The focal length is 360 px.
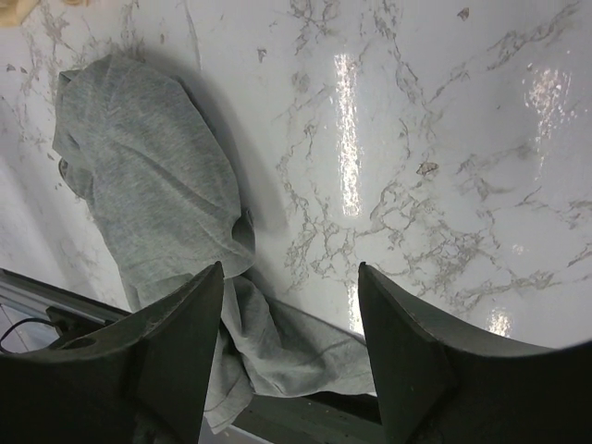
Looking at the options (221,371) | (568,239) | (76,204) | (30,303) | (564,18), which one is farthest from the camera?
(30,303)

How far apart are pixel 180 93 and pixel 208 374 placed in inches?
7.68

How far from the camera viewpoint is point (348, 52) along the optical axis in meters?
0.21

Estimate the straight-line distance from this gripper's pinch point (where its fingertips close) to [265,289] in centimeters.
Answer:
19.6

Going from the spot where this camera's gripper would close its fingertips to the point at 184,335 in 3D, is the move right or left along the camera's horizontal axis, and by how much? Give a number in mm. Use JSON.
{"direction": "left", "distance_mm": 28}

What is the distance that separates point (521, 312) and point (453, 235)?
68 mm

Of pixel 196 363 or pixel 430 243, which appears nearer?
pixel 196 363

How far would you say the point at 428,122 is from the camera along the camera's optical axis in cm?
20.7

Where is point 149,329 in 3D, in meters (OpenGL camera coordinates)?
(-0.034, -0.025, -0.083)

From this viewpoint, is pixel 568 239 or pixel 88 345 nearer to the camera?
pixel 88 345

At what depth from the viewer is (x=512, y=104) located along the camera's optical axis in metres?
0.18

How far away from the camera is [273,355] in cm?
31.2

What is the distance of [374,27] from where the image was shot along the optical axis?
0.20 metres

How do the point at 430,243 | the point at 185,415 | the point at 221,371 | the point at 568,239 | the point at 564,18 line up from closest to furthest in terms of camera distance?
the point at 185,415 → the point at 564,18 → the point at 568,239 → the point at 430,243 → the point at 221,371

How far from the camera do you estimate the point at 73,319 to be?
572 mm

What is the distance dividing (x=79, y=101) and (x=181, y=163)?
0.09 m

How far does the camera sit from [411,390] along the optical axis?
84 millimetres

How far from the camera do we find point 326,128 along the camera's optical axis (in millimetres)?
237

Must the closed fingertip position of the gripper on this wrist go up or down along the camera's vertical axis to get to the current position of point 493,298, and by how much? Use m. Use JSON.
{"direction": "down", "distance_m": 0.030}

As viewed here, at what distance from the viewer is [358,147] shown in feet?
0.77

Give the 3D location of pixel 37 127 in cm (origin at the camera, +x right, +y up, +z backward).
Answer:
(-27.6, 10.3, -38.5)

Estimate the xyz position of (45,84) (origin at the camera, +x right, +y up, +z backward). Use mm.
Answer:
(-239, 133, -345)

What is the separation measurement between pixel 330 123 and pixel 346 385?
0.799 feet

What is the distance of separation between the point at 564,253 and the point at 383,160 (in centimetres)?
11.7

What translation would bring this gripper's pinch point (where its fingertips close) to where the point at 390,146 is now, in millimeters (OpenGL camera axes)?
(62, 68, -75)

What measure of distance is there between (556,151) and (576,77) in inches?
1.41

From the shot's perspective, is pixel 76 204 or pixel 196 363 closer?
pixel 196 363
